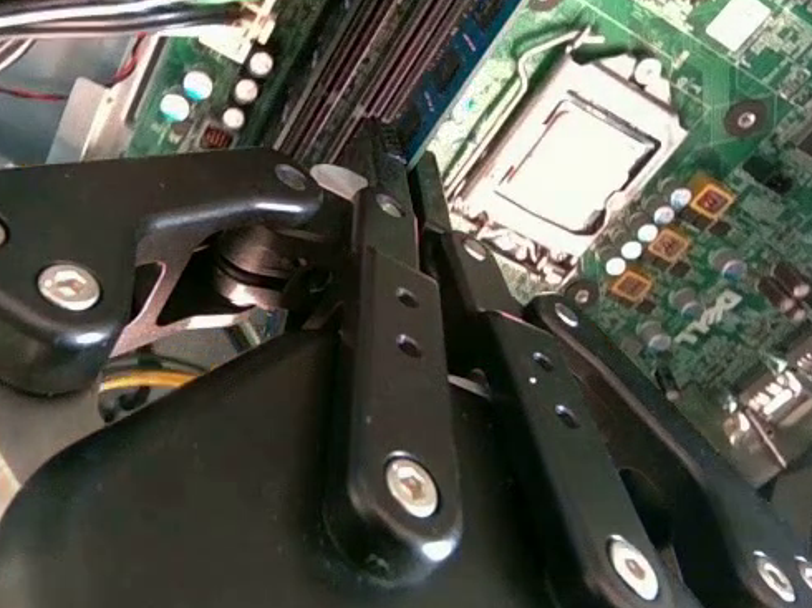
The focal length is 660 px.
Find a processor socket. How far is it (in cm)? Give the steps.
Position in the image: (567, 158)
Opposite edges: (510, 230), (633, 84)
Span in the image = sqrt((633 - 510)**2 + (230 - 84)**2) = 191 px
Physical span ~ 5.5 cm
Distance from the camera = focal length * physical span / span in the image = 660 * 5.5 / 191 = 19.0 cm
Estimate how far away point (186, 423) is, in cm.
6.9
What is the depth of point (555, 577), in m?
0.068
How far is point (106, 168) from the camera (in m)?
0.095
